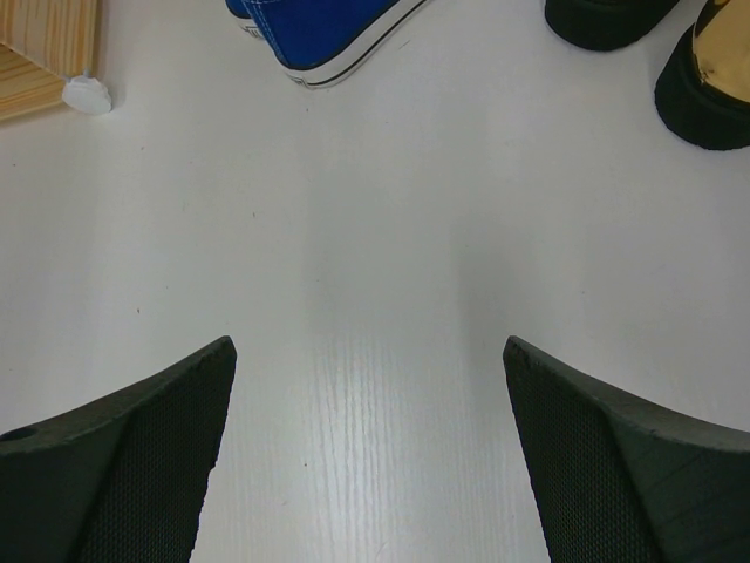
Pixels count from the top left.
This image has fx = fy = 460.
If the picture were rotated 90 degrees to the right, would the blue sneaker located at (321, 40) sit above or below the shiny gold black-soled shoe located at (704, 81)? Above
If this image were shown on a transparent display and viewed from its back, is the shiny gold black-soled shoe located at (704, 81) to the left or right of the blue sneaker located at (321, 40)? Left
